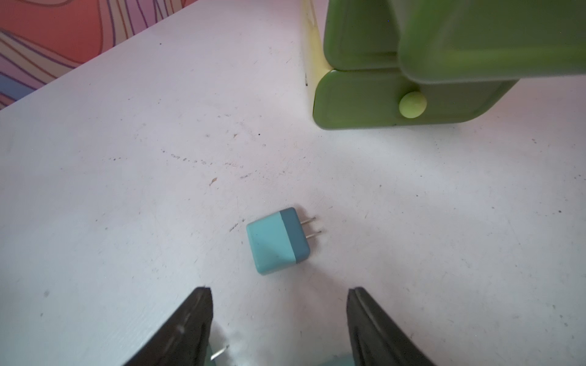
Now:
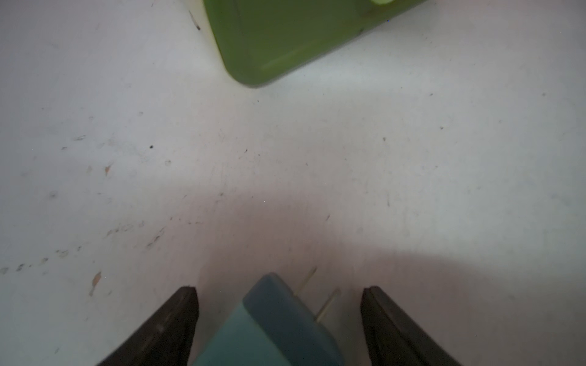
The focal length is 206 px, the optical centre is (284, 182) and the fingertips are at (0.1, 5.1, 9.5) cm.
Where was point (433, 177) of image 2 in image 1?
[397, 216]
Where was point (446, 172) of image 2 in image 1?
[406, 217]
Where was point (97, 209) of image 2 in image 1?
[224, 151]
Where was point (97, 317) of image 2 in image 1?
[209, 195]
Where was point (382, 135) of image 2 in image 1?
[380, 183]
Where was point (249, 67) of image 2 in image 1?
[325, 117]
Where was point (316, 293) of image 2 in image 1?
[310, 229]
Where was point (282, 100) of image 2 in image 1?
[334, 142]
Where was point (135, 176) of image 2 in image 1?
[246, 144]
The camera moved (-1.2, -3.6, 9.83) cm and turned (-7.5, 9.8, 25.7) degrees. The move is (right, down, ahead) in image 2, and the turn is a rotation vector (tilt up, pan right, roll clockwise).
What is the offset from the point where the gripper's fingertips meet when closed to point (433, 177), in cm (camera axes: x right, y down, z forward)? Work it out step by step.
Match in image 1: (397, 216)
Lens distortion: small
Without the rotation = (397, 216) rotated by (7.5, -9.8, -25.7) degrees = (353, 147)
Parallax in x = 353 − 433 = -80 px
Pixels from centre = 353 − 284 = 69 px
Depth = (focal length × move right − pixels from centre × move ahead) / parallax = (206 × (-1.2) − 69 × 9.83) / (-80) = (-247.2 − 678.27) / (-80) = -925.47 / (-80) = 11.6 cm
Right of the camera = (x − centre x) × depth / focal length = (433 − 284) × 11.6 / 206 = 8.4 cm
Down from the camera = (y − centre y) × depth / focal length = (177 − 182) × 11.6 / 206 = -0.3 cm
Offset = (right, down, depth) − fingertips = (8.4, -0.3, 11.6) − (0.1, 5.1, 9.5) = (8.3, -5.4, 2.1) cm
Is that point where the fingertips would close? no
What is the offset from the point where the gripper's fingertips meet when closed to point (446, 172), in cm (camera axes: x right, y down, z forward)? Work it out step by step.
Match in image 1: (406, 217)
Lens distortion: small
Without the rotation = (406, 217) rotated by (7.5, -9.8, -25.7) degrees = (361, 144)
Parallax in x = 361 − 446 = -85 px
Pixels from centre = 361 − 284 = 77 px
Depth = (focal length × move right − pixels from centre × move ahead) / parallax = (206 × (-1.2) − 77 × 9.83) / (-85) = (-247.2 − 756.91) / (-85) = -1004.11 / (-85) = 11.8 cm
Right of the camera = (x − centre x) × depth / focal length = (446 − 284) × 11.8 / 206 = 9.3 cm
Down from the camera = (y − centre y) × depth / focal length = (172 − 182) × 11.8 / 206 = -0.6 cm
Offset = (right, down, depth) − fingertips = (9.3, -0.6, 11.8) − (0.1, 5.1, 9.5) = (9.2, -5.7, 2.3) cm
Is that point where the fingertips would close? no
